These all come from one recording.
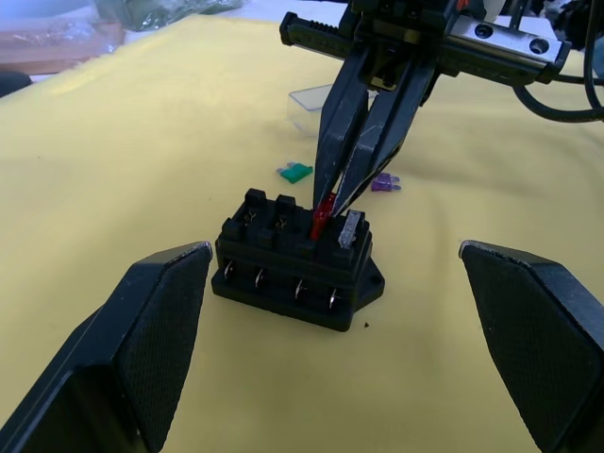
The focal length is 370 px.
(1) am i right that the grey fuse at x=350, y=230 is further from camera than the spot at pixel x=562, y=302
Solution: Yep.
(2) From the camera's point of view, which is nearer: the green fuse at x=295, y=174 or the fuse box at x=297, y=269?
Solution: The fuse box.
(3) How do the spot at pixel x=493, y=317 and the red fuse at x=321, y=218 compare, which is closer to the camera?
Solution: The spot at pixel x=493, y=317.
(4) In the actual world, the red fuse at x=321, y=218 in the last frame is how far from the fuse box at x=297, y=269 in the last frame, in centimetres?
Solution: 2.3 centimetres.
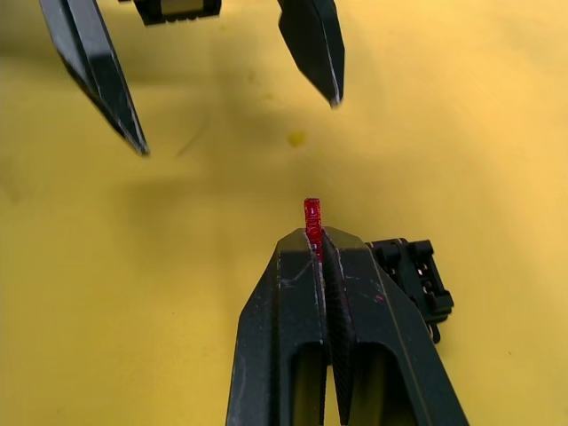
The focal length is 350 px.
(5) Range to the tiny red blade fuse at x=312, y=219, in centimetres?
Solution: 9.8 centimetres.
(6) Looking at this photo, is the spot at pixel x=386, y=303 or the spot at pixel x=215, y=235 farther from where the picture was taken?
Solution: The spot at pixel x=215, y=235.
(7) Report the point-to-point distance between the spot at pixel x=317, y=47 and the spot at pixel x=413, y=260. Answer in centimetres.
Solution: 9.8 centimetres.
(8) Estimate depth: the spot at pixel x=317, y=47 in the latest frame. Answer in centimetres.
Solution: 13.8 centimetres.
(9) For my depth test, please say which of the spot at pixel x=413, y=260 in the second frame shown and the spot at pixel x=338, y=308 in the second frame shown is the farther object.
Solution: The spot at pixel x=413, y=260 in the second frame shown.
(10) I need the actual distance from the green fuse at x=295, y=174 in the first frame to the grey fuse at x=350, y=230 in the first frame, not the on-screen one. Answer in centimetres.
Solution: 10.0 centimetres.
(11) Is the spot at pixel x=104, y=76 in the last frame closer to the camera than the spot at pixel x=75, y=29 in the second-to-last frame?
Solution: Yep.
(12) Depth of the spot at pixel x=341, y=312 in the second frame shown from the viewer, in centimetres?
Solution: 6.6 centimetres.
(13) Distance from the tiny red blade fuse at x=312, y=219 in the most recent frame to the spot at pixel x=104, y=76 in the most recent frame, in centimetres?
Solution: 8.0 centimetres.
